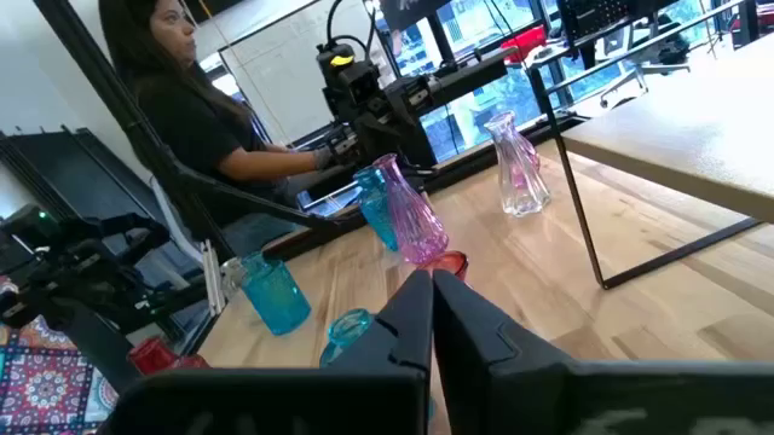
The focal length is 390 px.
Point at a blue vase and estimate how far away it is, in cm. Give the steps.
Location: (371, 199)
Opposite edges: (366, 167), (381, 240)
Apparent size = √((381 − 366)² + (240 − 167)²) = 75 px
Physical size ≈ 11.0 cm
Distance from the camera = focal length × physical size ÷ apparent size = 390 × 11.0 ÷ 75 = 57.2 cm
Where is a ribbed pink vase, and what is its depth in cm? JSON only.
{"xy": [423, 239], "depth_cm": 53.3}
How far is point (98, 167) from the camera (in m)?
3.015
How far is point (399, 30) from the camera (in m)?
1.459
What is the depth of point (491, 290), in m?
0.413
